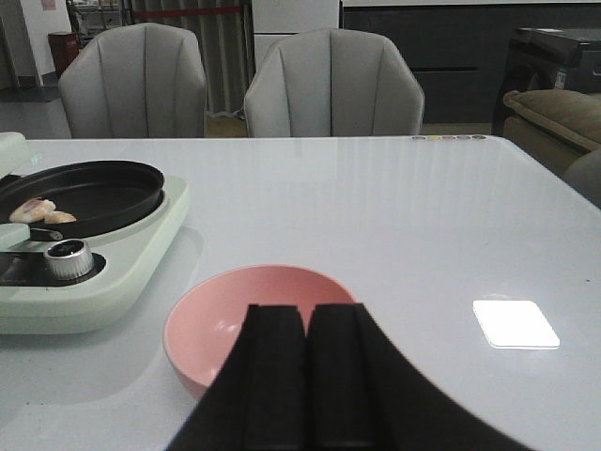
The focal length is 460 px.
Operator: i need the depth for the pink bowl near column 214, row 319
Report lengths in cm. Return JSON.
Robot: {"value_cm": 36.1}
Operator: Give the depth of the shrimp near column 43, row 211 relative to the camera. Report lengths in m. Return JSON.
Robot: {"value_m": 0.452}
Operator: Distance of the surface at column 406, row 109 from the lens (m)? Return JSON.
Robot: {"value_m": 1.221}
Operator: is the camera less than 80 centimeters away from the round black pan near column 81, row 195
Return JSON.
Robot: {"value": true}
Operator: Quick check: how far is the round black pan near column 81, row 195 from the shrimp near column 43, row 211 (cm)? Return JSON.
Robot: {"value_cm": 7.7}
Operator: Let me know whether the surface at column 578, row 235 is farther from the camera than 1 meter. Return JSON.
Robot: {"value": false}
